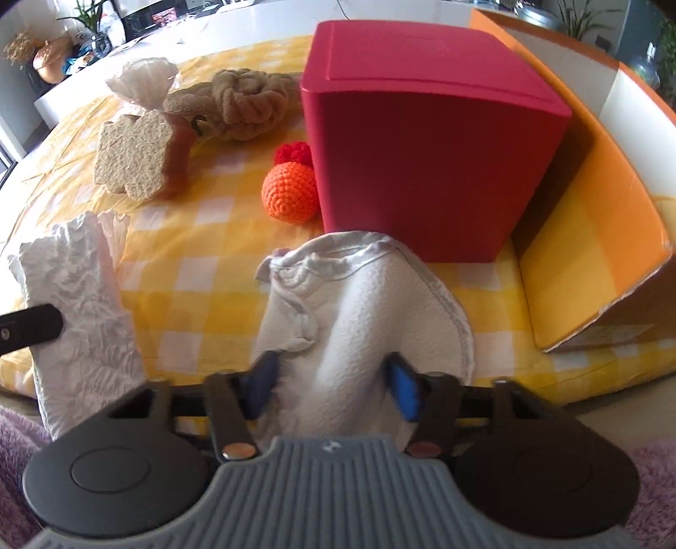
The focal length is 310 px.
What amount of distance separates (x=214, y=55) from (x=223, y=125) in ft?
1.003

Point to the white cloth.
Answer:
(363, 304)

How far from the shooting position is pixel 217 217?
211 millimetres

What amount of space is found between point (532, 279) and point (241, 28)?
69.04 inches

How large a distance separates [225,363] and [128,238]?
14.1cm

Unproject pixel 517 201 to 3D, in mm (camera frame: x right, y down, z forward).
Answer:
(101, -46, 149)

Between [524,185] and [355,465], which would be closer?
[355,465]

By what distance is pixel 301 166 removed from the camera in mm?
184

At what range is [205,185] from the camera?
23.0 cm

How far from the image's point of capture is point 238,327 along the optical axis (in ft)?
0.559

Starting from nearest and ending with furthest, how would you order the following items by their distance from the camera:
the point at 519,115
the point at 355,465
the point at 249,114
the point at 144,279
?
the point at 355,465 < the point at 519,115 < the point at 144,279 < the point at 249,114

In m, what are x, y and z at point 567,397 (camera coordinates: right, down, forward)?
(0.132, 0.064, 0.136)

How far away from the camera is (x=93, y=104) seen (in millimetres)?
391

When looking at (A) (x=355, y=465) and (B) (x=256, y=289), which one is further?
(B) (x=256, y=289)

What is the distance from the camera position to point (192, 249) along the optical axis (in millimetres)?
199

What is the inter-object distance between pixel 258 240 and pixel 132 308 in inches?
3.92

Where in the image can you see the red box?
(423, 148)

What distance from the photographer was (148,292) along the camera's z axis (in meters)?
0.186

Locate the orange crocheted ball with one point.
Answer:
(290, 192)

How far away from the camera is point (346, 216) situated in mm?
156
